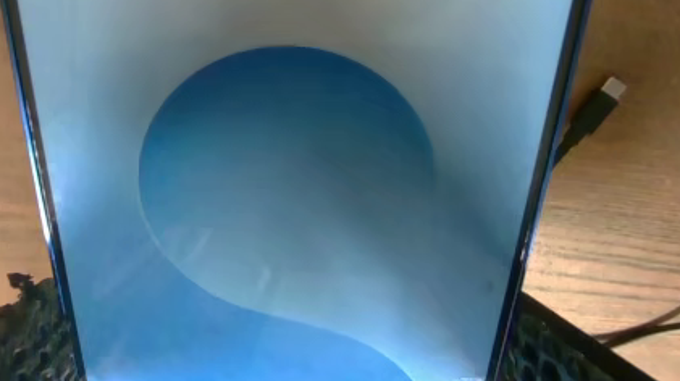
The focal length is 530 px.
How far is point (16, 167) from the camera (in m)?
0.202
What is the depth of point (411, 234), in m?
0.079
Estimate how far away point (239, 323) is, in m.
0.085
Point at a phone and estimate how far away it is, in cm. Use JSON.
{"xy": [296, 4], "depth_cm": 6.6}
